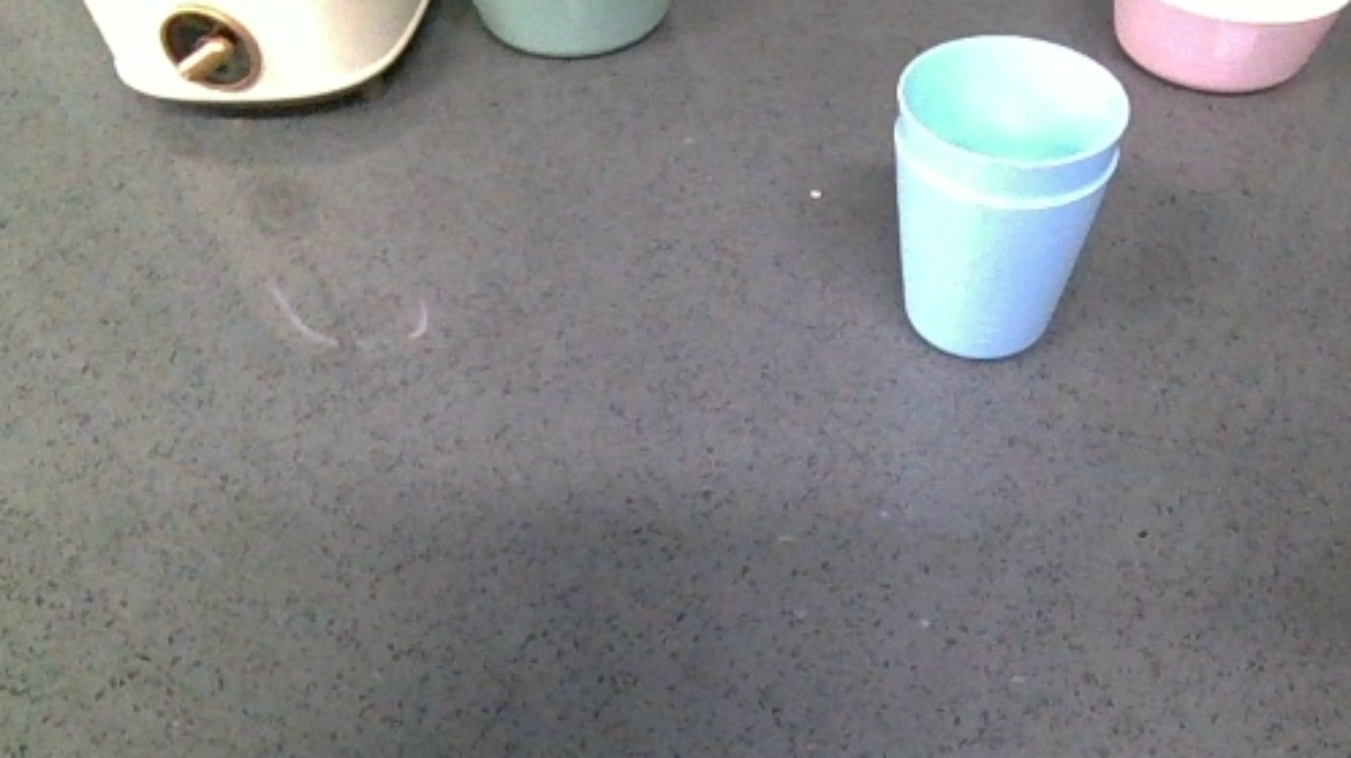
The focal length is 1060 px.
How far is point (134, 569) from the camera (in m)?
0.35
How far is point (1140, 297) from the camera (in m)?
0.45
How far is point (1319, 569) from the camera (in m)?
0.36
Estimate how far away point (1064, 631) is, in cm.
34.6
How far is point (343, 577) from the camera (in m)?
0.35
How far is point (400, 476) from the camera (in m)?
0.38
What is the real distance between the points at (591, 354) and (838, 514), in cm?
12.2
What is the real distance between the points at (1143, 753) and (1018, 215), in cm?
17.3
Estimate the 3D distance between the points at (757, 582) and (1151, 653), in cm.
12.9
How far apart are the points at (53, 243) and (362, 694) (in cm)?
28.2
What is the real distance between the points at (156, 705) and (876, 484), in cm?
23.7
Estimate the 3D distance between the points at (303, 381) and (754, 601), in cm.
20.1
